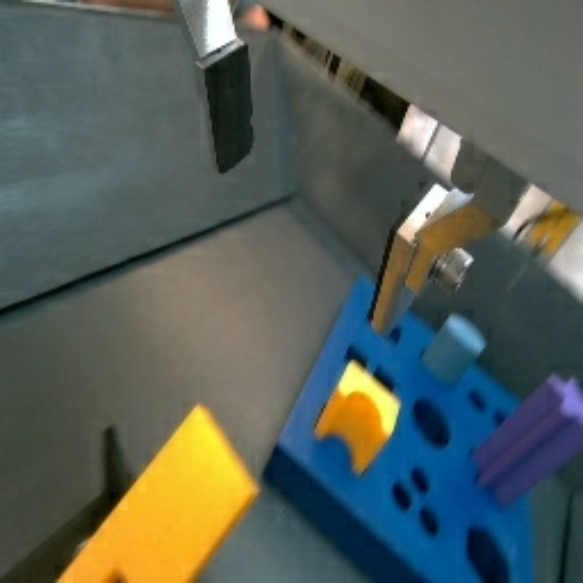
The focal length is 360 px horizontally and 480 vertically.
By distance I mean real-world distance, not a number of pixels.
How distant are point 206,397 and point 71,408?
0.12 m

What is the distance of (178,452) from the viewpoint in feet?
0.69

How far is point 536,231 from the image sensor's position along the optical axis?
0.47m

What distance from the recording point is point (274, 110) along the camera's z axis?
0.59 meters

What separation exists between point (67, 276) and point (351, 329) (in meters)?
0.30

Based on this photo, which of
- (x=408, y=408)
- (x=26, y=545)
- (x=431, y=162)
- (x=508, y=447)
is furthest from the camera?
(x=431, y=162)

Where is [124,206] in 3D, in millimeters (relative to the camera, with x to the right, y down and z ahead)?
(-183, -73, 402)

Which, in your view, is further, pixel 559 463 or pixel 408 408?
pixel 408 408

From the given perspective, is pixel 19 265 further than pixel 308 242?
No

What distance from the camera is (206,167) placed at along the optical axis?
0.48 m

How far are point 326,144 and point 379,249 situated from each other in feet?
0.50

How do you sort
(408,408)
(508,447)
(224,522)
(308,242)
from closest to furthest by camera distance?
(224,522) → (508,447) → (408,408) → (308,242)

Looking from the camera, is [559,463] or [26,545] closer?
[26,545]

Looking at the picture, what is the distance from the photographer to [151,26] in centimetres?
43.9

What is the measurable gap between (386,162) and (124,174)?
35.5cm

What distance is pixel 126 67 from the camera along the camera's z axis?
0.41 metres

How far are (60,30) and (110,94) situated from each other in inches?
2.39

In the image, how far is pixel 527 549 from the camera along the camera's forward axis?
315 mm

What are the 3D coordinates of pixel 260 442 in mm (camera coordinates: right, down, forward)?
(-23, 110, 342)

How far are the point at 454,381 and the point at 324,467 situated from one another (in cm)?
19.0

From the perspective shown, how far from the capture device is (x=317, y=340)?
44.4 cm

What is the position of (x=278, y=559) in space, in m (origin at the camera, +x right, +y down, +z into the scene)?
(-0.005, 0.165, 0.291)

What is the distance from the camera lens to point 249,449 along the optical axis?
1.096 feet
